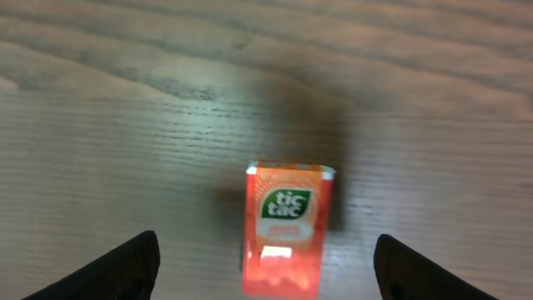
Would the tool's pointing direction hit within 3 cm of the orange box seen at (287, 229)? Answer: Yes.
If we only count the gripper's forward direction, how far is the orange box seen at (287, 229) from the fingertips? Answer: Around 2.4 cm.
